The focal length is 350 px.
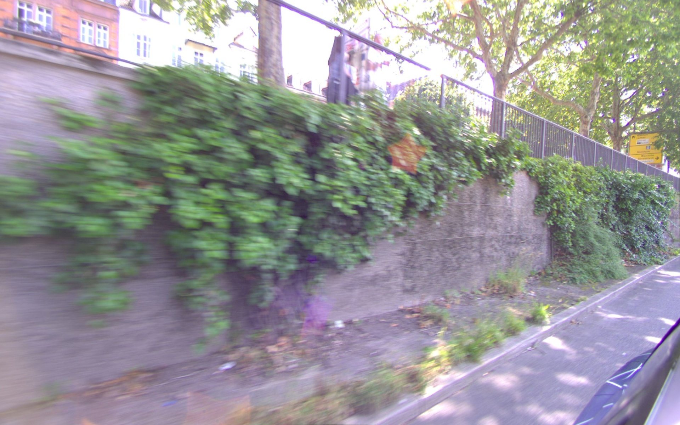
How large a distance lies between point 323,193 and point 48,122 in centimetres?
188

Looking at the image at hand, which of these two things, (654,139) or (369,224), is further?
(654,139)

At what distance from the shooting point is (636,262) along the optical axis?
9826 mm

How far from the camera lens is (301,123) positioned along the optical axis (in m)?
3.04

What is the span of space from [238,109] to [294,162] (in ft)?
1.95

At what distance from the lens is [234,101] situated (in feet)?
8.53

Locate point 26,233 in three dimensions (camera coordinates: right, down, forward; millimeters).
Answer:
(-1827, 143, 2077)

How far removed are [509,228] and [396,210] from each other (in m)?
3.90

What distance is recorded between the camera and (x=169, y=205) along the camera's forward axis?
7.79ft

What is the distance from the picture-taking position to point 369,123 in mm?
3558

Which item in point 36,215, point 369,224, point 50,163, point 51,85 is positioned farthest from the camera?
point 369,224

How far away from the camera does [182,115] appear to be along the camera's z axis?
2535 mm

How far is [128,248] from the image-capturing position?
232cm

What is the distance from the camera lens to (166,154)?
2267 mm

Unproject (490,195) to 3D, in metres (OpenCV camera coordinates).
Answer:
(2.63, -0.21, 5.96)

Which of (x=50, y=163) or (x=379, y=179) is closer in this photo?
(x=50, y=163)

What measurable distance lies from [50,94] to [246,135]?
3.97 feet

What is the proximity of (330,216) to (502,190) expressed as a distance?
13.4 ft

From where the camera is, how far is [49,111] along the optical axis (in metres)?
2.21

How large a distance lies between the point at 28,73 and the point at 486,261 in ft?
19.8

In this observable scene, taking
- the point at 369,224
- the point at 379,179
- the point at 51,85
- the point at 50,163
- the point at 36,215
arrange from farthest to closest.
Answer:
the point at 379,179
the point at 369,224
the point at 51,85
the point at 50,163
the point at 36,215

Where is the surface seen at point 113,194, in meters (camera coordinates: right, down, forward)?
(-1.32, -0.08, 2.09)

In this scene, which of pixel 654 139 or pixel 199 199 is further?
pixel 654 139
